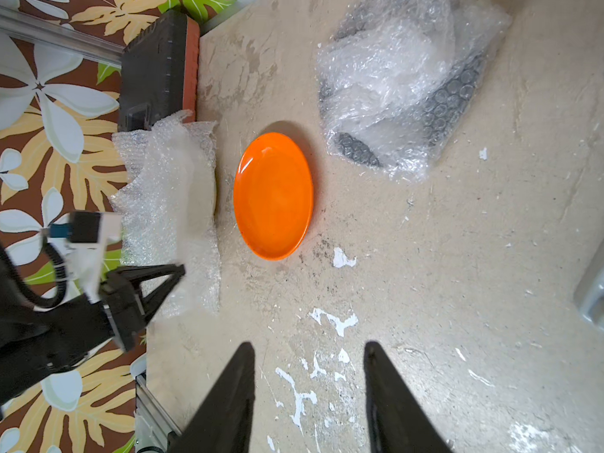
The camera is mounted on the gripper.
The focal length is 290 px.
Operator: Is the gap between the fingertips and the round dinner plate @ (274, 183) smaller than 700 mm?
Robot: Yep
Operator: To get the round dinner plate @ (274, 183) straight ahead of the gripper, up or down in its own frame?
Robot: Down
